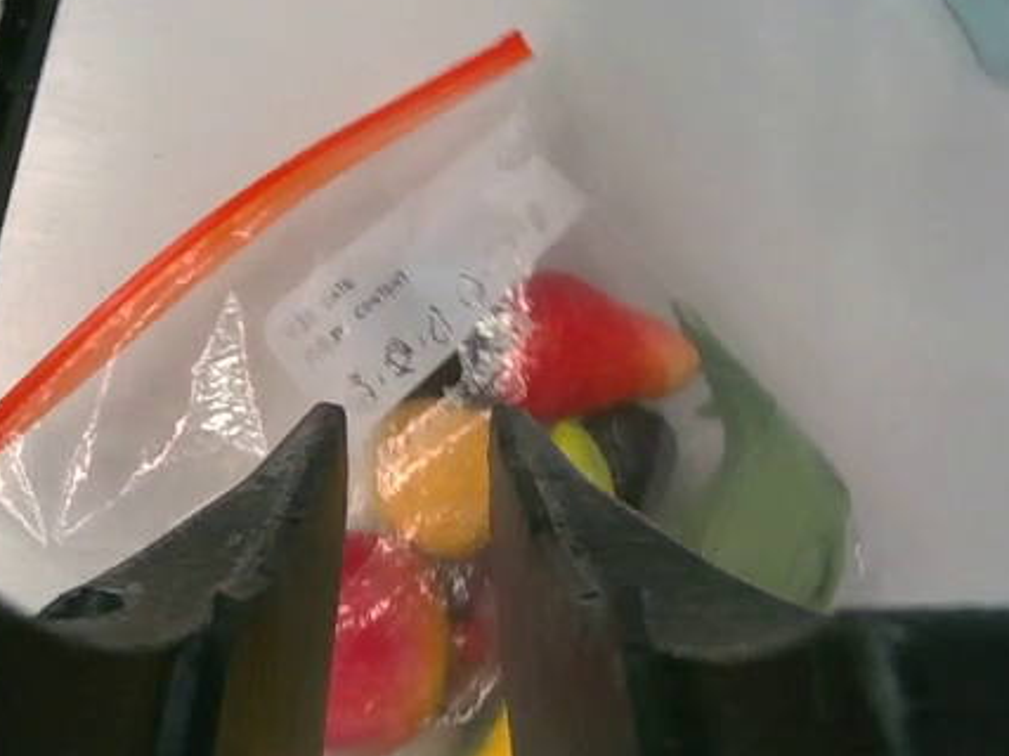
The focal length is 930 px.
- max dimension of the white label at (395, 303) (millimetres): 112
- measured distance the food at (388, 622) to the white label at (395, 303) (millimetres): 105
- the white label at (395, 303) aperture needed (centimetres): 5.0
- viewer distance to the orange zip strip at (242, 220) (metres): 0.305
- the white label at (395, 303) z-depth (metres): 0.318
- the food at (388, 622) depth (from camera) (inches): 11.6
